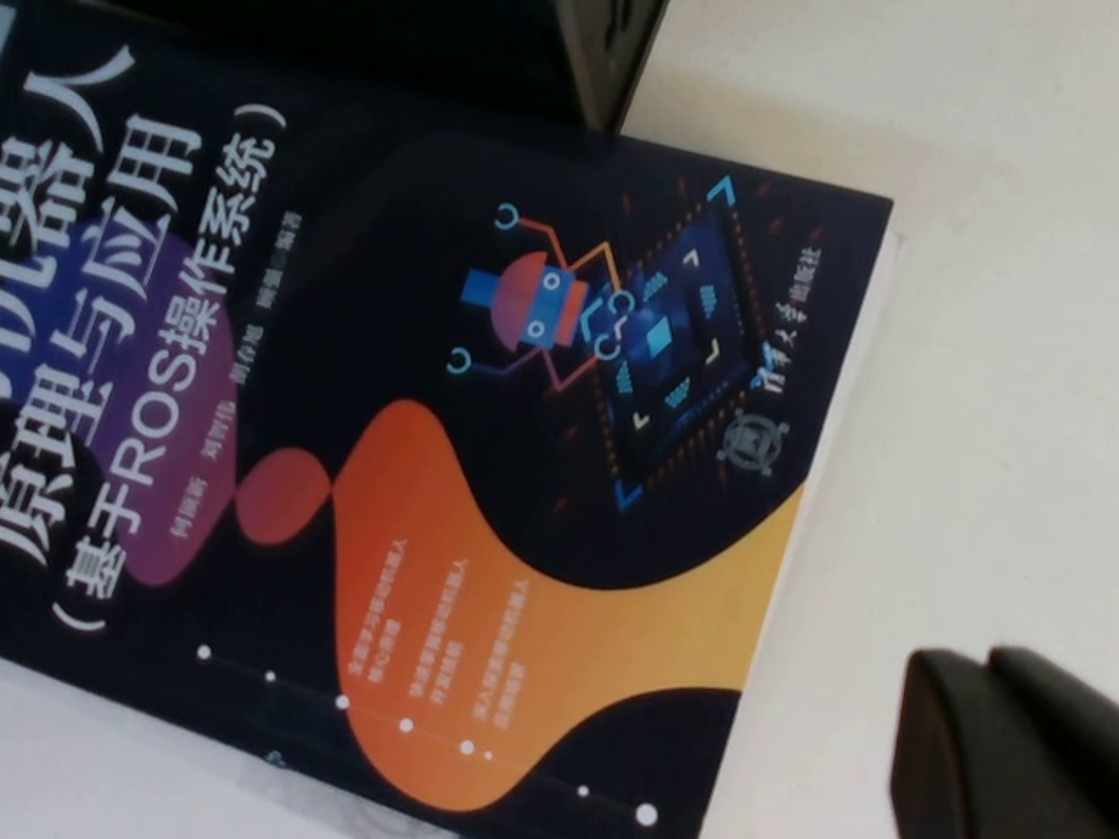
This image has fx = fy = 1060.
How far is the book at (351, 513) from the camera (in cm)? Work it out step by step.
Actual size ≈ 17.2 cm
Opposite edges: (290, 769), (450, 101)
Size in the image = √((450 - 290)² + (769 - 101)²) = 687 px
Depth = focal length × actual size / size in the image = 1060 × 17.2 / 687 = 26.5 cm
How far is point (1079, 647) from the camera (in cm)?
27.8
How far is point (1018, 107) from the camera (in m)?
0.305
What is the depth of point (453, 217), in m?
0.270
